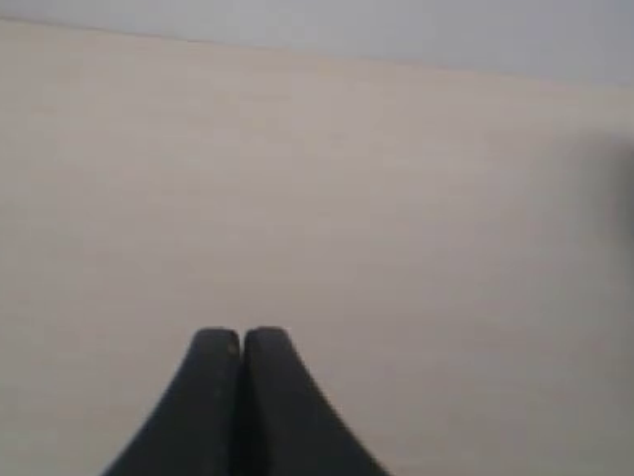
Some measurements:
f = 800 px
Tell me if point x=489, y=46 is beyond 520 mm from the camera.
yes
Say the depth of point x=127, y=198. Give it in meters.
0.475 m
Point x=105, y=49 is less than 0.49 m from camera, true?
no
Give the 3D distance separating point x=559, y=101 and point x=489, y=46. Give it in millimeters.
75 mm
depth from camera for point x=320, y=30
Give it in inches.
26.9 in
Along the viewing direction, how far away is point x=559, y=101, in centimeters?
69.4 cm
